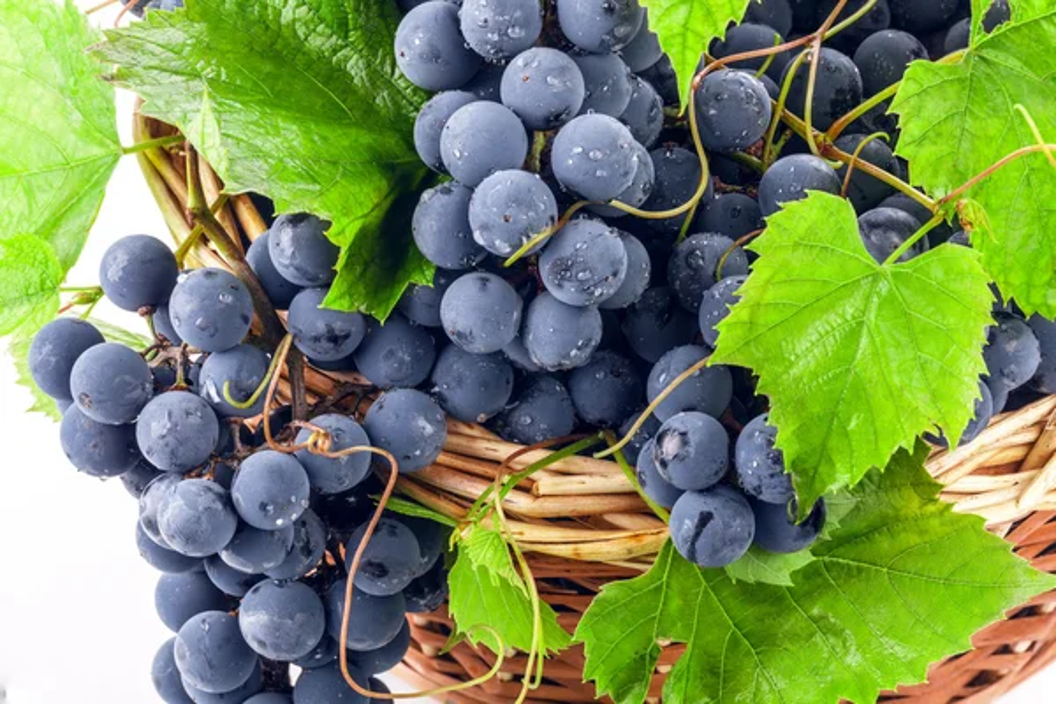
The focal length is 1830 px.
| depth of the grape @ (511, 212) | 36 centimeters |
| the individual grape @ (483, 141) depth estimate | 36 centimeters |
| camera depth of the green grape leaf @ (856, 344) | 37 centimeters |
